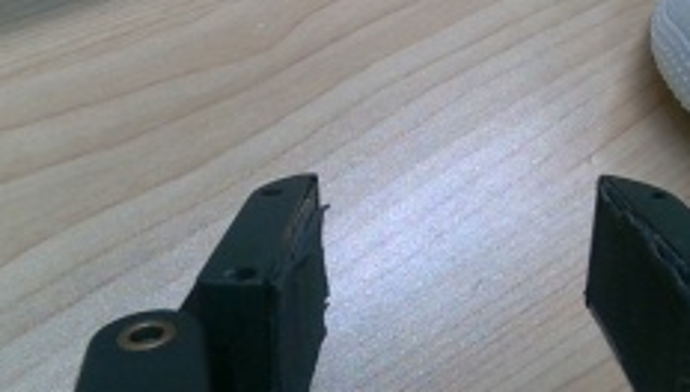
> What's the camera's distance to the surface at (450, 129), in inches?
~6.4 inches
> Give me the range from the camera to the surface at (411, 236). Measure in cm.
~14.6 centimeters
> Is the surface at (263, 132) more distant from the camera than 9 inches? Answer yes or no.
No
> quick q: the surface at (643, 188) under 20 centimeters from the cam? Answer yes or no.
Yes
